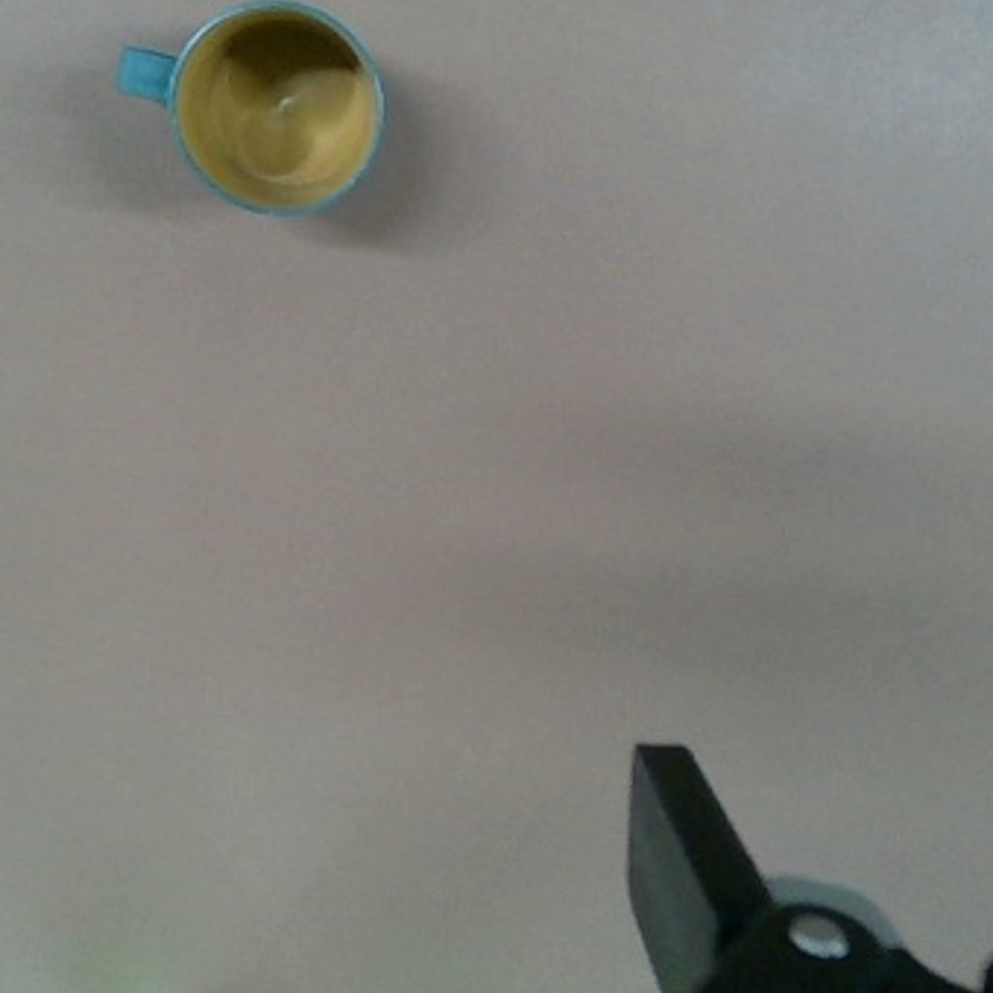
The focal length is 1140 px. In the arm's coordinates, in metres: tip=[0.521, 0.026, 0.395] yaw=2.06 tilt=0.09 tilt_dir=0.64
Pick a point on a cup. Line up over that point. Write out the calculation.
Cup: pixel (273, 101)
Spot straight below the gripper: (340, 317)
Gap right in the image ≈ -0.029 m
Gap up in the image ≈ 0.103 m
Image right, in the arm's axes = (cos(yaw), sin(yaw)) = (cos(2.06), sin(2.06)) = (-0.470, 0.883)
Image up, in the arm's axes = (-sin(yaw), cos(yaw)) = (-0.883, -0.470)
Move = gap right * image right + gap up * image up = -0.029 * (-0.470, 0.883) + 0.103 * (-0.883, -0.470) = (-0.077, -0.074) m
Target = tip + move = (0.521, 0.026) + (-0.077, -0.074) = (0.444, -0.048) m
Length of the move = sqrt((-0.077)^2 + (-0.074)^2) = 0.107 m
Lined up already (within 0.02 m)? 0.107 >= 0.02, so no
